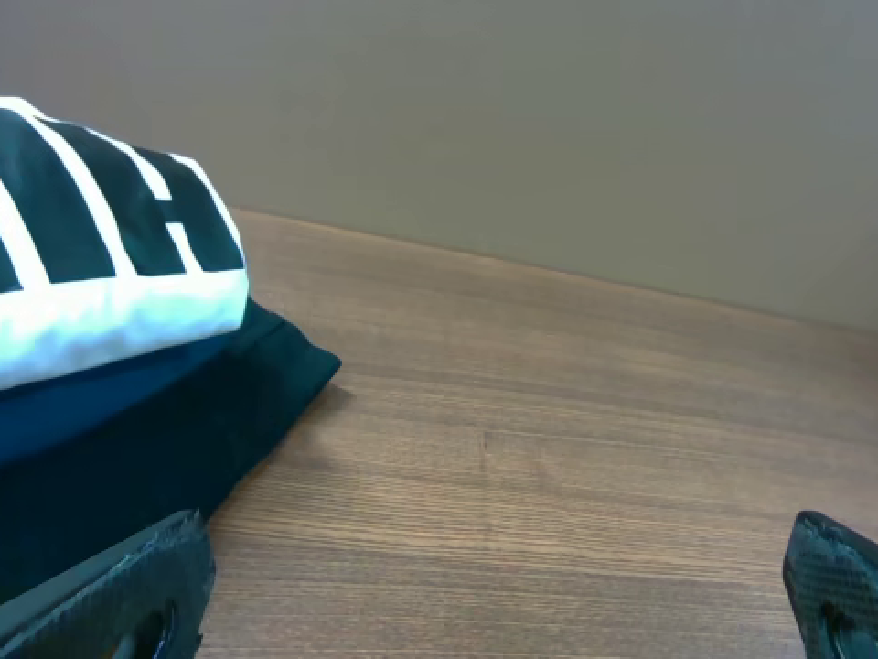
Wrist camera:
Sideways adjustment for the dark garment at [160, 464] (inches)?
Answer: left: 5.7 inches
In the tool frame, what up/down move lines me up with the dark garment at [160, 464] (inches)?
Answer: down: 3.4 inches
